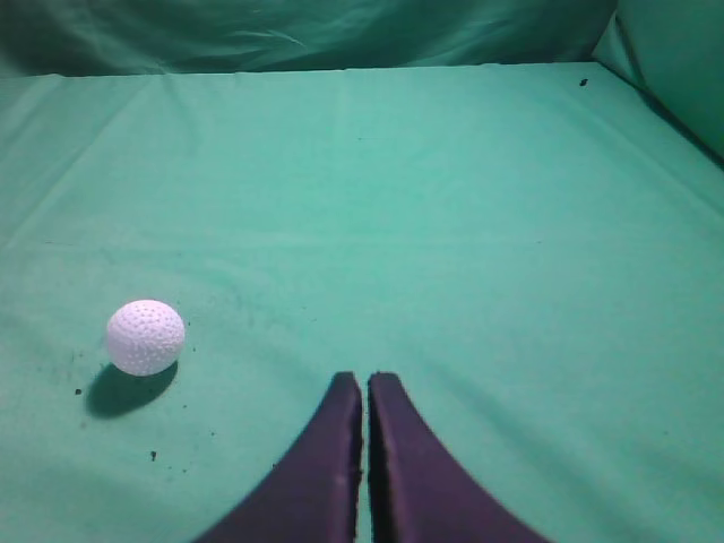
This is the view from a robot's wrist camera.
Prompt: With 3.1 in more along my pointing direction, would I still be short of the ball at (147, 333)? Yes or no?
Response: yes

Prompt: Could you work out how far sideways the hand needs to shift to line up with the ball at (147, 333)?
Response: left: 3.9 in

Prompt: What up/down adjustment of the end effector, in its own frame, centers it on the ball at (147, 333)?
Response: down: 2.8 in

